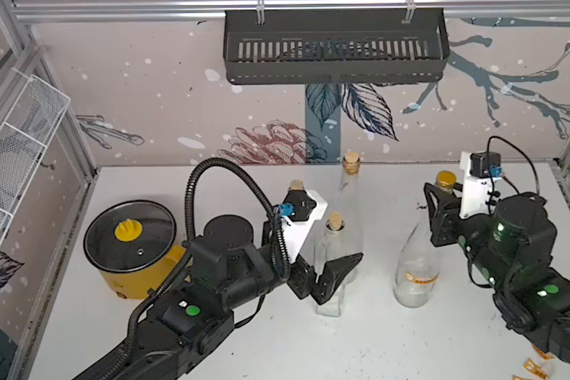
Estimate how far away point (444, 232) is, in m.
0.708
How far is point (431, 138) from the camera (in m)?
1.214
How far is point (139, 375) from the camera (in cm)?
50.3
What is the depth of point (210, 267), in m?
0.555
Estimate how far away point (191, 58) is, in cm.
103.5
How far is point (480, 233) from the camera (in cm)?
66.9
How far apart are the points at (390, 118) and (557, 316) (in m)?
0.715
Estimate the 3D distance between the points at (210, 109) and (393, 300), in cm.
58.5
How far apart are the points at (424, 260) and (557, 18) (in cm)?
54.8
